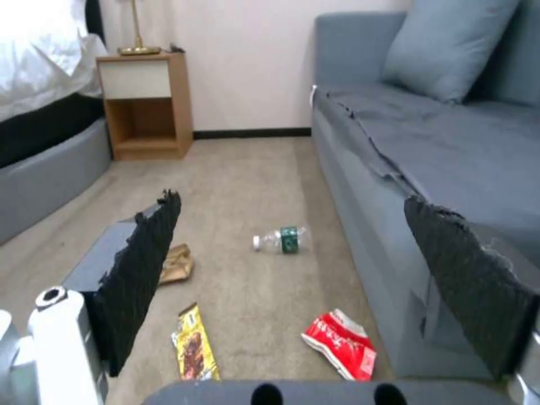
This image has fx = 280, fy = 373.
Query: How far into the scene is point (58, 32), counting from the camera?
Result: ~116cm
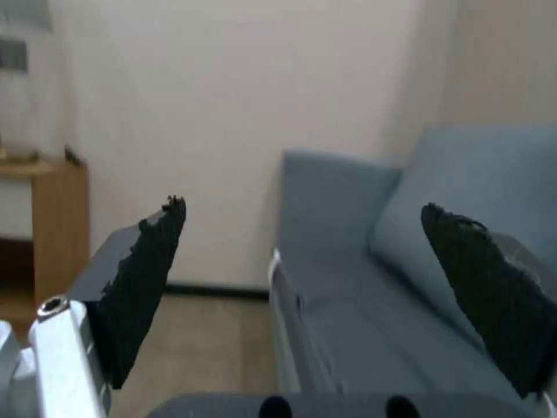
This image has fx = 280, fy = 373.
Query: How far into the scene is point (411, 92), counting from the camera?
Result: ~134cm
